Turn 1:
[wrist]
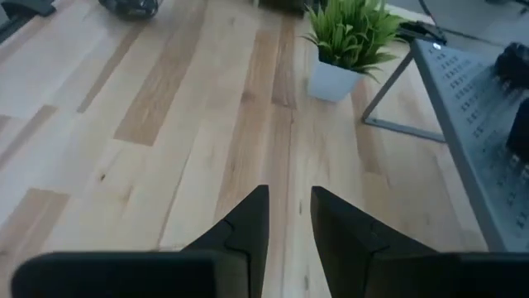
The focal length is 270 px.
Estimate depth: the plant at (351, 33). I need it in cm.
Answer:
33.0
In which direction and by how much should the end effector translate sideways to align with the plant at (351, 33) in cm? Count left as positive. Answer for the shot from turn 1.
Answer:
-9.8
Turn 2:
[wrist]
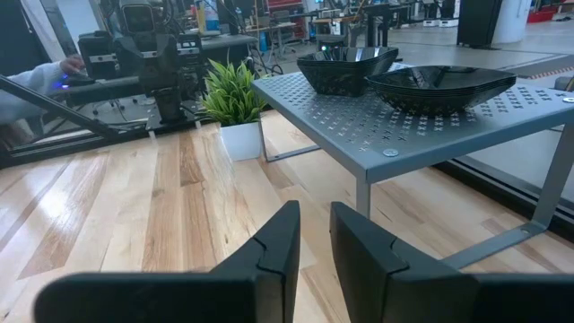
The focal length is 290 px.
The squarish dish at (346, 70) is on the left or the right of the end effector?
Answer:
right
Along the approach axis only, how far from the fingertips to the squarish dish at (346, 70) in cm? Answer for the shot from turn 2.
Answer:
22.3
